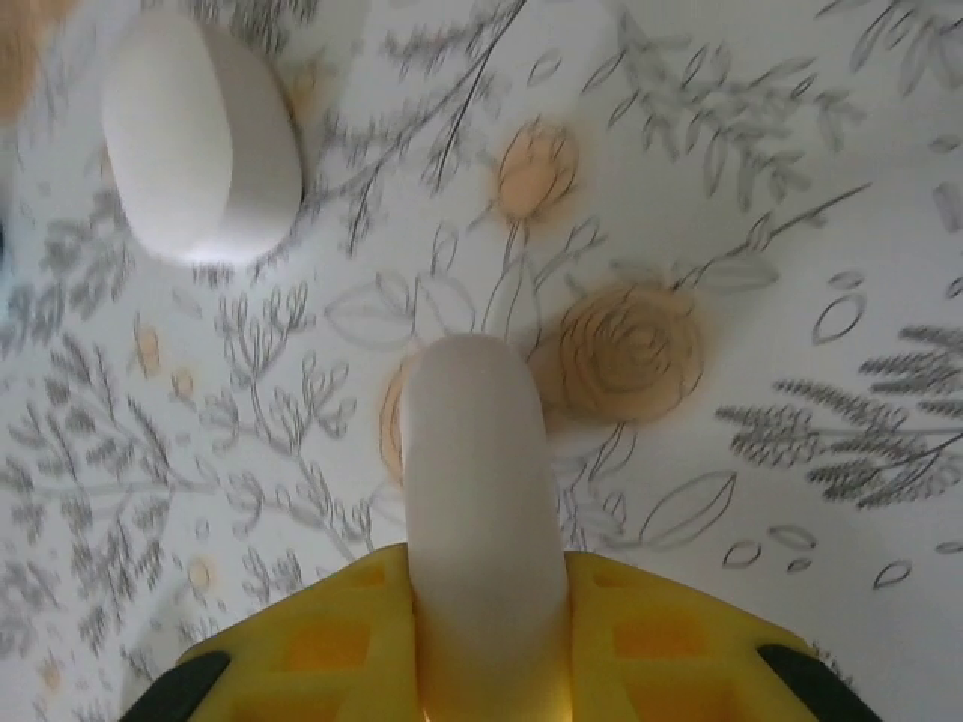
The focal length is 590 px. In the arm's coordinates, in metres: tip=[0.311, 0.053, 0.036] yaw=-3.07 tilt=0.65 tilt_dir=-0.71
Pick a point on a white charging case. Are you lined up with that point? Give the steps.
White charging case: pixel (479, 482)
Going straight down, the gripper lands at: (554, 540)
Error right in the image: about 0.006 m (as if seen from straight overhead; perspective puts the point's pixel left of the landing spot)
Error up in the image: about 0.020 m
Image right, in the arm's axes = (cos(yaw), sin(yaw)) = (cos(-3.07), sin(-3.07)) = (-0.997, -0.072)
Image up, in the arm's axes = (-sin(yaw), cos(yaw)) = (0.072, -0.997)
Move = error right * image right + error up * image up = 0.006 * (-0.997, -0.072) + 0.020 * (0.072, -0.997) = (-0.005, -0.020) m
Goal = tip + move = (0.311, 0.053) + (-0.005, -0.020) = (0.306, 0.033) m
Length of the move = sqrt((-0.005)^2 + (-0.020)^2) = 0.021 m
Lined up (within 0.02 m)? 0.021 >= 0.02, so no
